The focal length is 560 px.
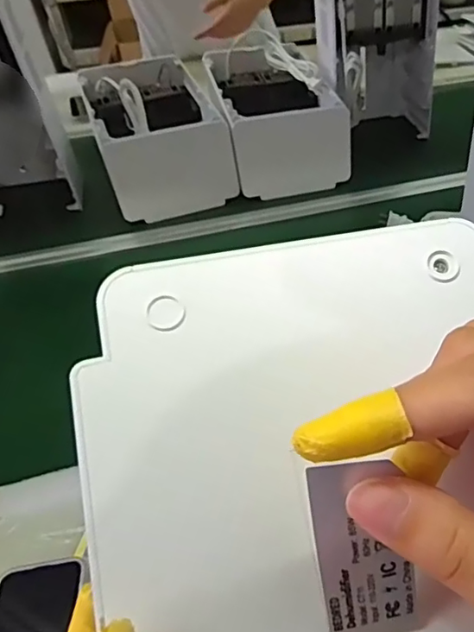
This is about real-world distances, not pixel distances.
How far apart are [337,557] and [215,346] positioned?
74 millimetres

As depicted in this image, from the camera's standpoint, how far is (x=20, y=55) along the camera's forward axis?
94.2cm

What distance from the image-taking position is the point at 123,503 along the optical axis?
164 millimetres

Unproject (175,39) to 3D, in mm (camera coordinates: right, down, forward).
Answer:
(-135, -695, 1532)

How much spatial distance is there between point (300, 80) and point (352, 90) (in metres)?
0.098

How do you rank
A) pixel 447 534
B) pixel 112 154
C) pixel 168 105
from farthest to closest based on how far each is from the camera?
pixel 168 105 > pixel 112 154 > pixel 447 534

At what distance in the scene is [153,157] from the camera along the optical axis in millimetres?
928

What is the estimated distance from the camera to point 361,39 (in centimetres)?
100.7

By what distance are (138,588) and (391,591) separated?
0.224 ft

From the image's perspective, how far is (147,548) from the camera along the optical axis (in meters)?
0.160

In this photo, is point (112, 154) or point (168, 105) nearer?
point (112, 154)

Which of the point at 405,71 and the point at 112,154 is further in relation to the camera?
the point at 405,71

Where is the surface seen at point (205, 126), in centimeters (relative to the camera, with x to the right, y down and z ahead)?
(-3.9, -29.3, 92.5)

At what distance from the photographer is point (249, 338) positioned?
7.09 inches

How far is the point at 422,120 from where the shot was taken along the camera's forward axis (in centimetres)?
110.9

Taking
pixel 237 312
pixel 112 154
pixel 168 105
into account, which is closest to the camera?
pixel 237 312

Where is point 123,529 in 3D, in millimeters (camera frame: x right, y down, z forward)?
(-30, 60, 162)

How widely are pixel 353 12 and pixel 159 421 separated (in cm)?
99.4

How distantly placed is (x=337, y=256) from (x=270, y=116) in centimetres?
80.3

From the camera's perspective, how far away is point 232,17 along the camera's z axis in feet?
3.934

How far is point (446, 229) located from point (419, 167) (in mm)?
1021

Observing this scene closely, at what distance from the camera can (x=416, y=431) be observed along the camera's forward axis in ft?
0.374
